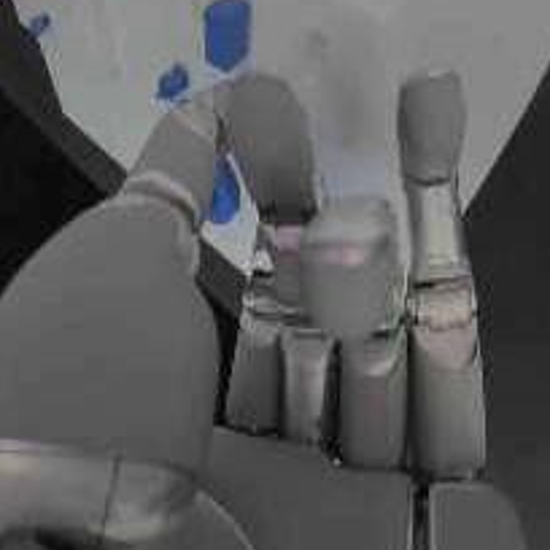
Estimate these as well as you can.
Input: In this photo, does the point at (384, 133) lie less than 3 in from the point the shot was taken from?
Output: No.
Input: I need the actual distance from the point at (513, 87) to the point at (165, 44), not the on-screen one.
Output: About 6.9 in.
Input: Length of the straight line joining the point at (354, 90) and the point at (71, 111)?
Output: About 13.2 in.
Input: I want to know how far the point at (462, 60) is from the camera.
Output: About 4.3 in.
